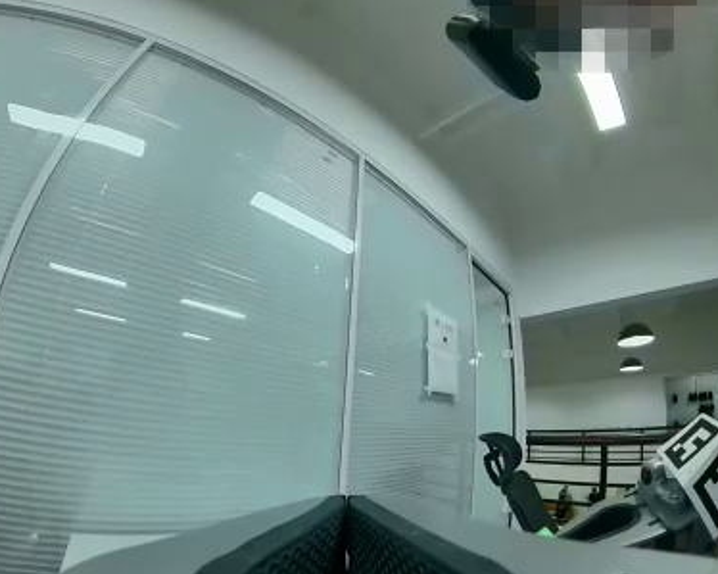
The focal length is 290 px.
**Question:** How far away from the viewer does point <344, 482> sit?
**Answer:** 0.91 m, roughly.

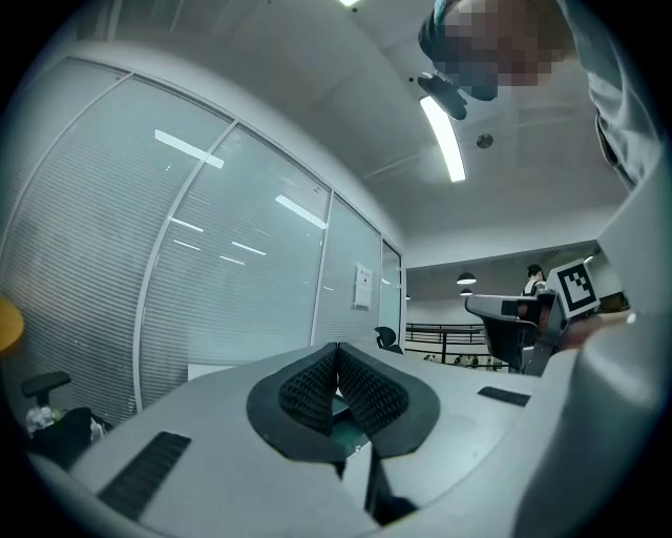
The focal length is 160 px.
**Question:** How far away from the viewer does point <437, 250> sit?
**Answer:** 2.83 m, roughly.

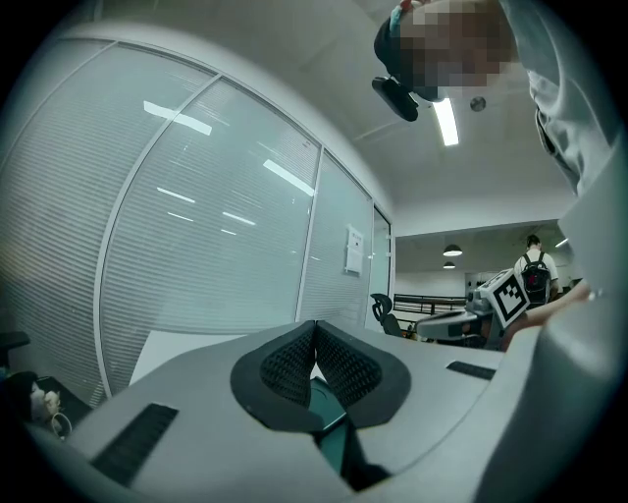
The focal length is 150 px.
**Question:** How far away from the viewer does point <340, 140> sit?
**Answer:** 1.65 m, roughly.

